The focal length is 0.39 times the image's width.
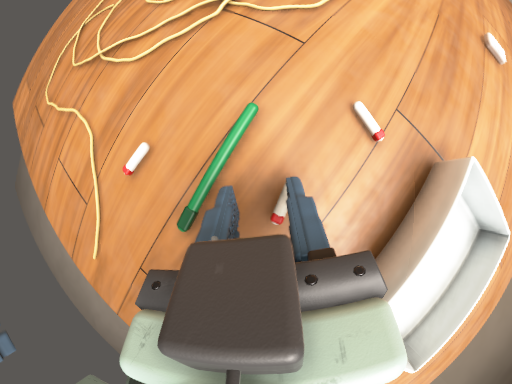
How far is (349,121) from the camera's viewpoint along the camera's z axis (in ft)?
0.559

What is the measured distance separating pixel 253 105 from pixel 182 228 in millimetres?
131

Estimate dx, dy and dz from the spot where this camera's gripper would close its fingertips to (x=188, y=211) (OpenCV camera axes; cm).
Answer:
(-6.6, 1.4, 2.0)

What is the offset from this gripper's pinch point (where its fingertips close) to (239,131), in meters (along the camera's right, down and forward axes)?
(-0.019, -0.057, 0.014)

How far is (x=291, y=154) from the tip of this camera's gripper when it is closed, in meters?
0.050

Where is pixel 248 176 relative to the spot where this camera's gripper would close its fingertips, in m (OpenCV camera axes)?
(-0.011, -0.018, 0.025)

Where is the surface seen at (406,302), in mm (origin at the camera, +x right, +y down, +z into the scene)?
(174, 127, 162)

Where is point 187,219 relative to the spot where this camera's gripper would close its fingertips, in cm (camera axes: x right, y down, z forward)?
(-6.8, 2.2, 2.0)

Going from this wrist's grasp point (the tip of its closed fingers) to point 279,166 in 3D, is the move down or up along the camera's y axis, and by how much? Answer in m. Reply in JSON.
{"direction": "up", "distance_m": 0.026}

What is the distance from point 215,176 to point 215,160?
14 mm

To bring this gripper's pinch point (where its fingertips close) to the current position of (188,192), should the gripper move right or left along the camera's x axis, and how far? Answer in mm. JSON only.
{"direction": "left", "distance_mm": 70}

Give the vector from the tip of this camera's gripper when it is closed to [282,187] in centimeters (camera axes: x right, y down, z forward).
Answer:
(1.9, -0.7, 2.2)

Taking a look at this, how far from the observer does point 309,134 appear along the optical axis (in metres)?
0.175

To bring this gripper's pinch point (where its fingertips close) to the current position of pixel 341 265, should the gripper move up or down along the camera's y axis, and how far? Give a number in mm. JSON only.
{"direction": "down", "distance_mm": 23}

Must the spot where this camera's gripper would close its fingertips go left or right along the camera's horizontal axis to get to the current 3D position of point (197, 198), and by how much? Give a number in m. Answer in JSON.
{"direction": "left", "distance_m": 0.057}

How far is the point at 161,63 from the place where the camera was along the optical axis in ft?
0.624

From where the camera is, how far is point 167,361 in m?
0.042

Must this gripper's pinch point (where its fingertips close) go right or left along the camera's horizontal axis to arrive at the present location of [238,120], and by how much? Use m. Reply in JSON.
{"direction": "left", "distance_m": 0.020}

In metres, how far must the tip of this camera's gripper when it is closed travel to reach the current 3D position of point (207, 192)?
0.053
